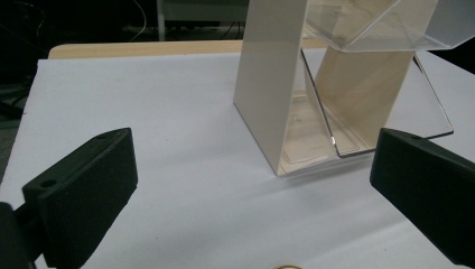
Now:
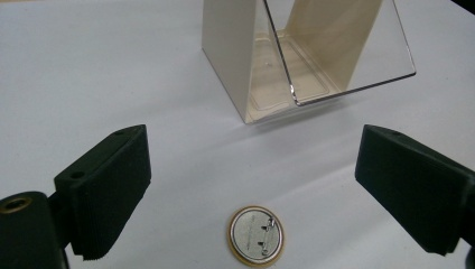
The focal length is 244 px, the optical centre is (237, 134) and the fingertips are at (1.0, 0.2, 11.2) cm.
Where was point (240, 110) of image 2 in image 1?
[271, 162]
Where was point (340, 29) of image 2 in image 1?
[367, 90]
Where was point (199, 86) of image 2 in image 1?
[231, 137]
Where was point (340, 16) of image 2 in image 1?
[366, 78]
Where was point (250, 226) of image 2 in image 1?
out of view
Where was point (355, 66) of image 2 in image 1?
[386, 124]
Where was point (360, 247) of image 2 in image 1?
out of view
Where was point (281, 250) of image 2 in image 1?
out of view
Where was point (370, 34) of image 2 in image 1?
[398, 94]
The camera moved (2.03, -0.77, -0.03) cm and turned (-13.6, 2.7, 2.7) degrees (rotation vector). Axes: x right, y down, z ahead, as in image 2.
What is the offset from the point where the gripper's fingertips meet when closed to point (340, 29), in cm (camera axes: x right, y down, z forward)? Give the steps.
Same point in image 1: (367, 90)
Lens distortion: small
Without the rotation = (367, 90) rotated by (13.6, -2.7, -2.7) degrees = (358, 22)
Parallax in x = 358 - 340 = 18 px
Pixels from centre = 358 - 237 = 121 px
Depth = (focal length * move right - pixels from centre * move ahead) / parallax = (244 * 2.03 - 121 * (-0.03)) / 18 = (495.32 - (-3.63)) / 18 = 498.95 / 18 = 27.7 cm
Right of the camera = (x - centre x) * depth / focal length = (340 - 237) * 27.7 / 244 = 11.7 cm
Down from the camera = (y - centre y) * depth / focal length = (29 - 134) * 27.7 / 244 = -11.9 cm
From the fingertips = (right, down, depth) - fingertips = (11.7, -11.9, 27.7) - (1.0, 0.2, 11.2) = (10.7, -12.1, 16.5) cm
Would the fingertips close on that exact spot? no
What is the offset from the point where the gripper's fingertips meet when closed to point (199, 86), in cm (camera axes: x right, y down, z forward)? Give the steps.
Same point in image 1: (231, 137)
Lens distortion: small
Without the rotation = (231, 137) rotated by (13.6, -2.7, -2.7) degrees = (218, 79)
Parallax in x = 218 - 199 = 19 px
Pixels from centre = 218 - 237 = -19 px
Depth = (focal length * move right - pixels from centre * move ahead) / parallax = (244 * 2.03 - (-19) * (-0.03)) / 19 = (495.32 - 0.57) / 19 = 494.75 / 19 = 26.0 cm
Right of the camera = (x - centre x) * depth / focal length = (199 - 237) * 26.0 / 244 = -4.0 cm
Down from the camera = (y - centre y) * depth / focal length = (86 - 134) * 26.0 / 244 = -5.1 cm
From the fingertips = (right, down, depth) - fingertips = (-4.0, -5.1, 26.0) - (1.0, 0.2, 11.2) = (-5.0, -5.3, 14.8) cm
Would the fingertips close on that exact spot? no
